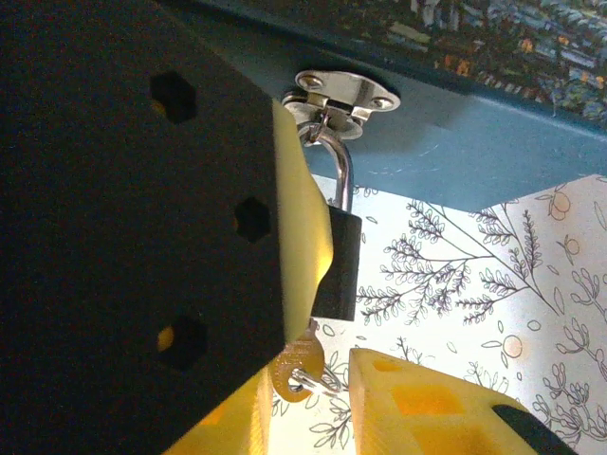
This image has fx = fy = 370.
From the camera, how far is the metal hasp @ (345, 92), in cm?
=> The depth is 8.2cm.
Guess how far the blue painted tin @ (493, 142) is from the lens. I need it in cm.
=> The blue painted tin @ (493, 142) sits about 9.7cm away.
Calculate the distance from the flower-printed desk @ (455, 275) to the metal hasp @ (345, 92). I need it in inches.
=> Around 3.8in.
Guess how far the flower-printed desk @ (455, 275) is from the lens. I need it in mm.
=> It's about 148mm away.
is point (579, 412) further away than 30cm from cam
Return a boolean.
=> False
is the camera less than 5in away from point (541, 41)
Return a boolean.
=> True
